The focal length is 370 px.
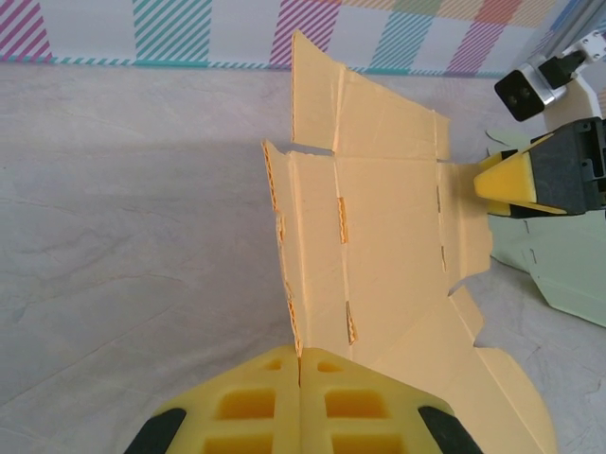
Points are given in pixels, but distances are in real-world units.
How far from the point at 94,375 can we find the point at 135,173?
0.567ft

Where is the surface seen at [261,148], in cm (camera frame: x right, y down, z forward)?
(-3.7, -8.3, 38.8)

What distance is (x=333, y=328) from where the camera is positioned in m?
0.142

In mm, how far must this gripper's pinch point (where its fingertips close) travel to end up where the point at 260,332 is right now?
176

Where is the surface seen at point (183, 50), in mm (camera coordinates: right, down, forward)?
(-143, -222, 461)

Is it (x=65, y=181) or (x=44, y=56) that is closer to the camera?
(x=65, y=181)

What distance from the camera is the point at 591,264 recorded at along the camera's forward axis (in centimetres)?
40.8

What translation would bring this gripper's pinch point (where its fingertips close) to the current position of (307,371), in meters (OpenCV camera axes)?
(0.001, -0.006, -0.016)

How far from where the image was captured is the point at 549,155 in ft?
0.802

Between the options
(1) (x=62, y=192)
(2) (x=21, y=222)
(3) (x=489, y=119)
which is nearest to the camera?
(2) (x=21, y=222)

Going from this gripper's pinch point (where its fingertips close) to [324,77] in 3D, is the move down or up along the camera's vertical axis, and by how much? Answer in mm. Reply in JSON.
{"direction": "up", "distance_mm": 93}

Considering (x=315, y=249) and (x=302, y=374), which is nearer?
(x=302, y=374)

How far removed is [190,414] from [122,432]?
0.600 feet

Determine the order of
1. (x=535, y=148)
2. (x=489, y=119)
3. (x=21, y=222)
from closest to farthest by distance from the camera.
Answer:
(x=535, y=148)
(x=21, y=222)
(x=489, y=119)

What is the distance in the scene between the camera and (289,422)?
60 millimetres

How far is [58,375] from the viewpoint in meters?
0.213

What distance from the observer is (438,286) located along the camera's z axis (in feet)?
0.863

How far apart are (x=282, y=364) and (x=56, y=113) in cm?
37.2

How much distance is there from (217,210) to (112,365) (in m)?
0.145

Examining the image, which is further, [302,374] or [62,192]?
[62,192]

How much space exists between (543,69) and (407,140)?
5.84 inches

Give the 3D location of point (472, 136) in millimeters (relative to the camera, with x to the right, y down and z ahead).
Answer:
(248, -130, 524)

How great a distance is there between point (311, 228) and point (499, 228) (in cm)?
34.8

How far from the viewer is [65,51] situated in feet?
1.355

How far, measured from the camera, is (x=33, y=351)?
0.218 m

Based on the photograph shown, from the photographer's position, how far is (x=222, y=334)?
10.00 inches

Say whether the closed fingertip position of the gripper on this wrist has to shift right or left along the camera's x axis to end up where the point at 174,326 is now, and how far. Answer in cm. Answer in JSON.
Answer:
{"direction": "left", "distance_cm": 8.3}
